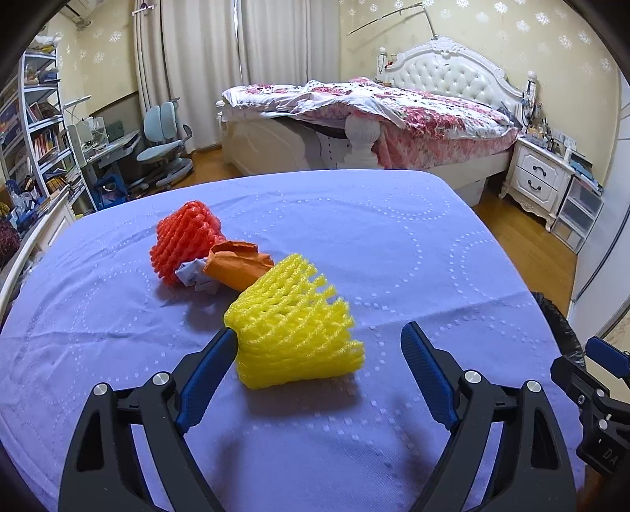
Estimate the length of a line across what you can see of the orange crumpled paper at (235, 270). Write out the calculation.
Physical size ≈ 3.4 cm
Edge pixels: (228, 286), (249, 242)
Size in the image = √((249 - 228)² + (286 - 242)²) = 49 px
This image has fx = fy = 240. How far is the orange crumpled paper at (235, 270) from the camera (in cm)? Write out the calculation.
Distance from the camera = focal length · physical size / size in the image = 240 · 3.4 / 49 = 16.7 cm
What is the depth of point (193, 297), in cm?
18.1
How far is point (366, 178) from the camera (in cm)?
31.6
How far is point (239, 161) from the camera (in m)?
1.75
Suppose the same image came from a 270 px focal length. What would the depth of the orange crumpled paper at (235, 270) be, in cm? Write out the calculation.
Distance from the camera = focal length · physical size / size in the image = 270 · 3.4 / 49 = 18.7 cm
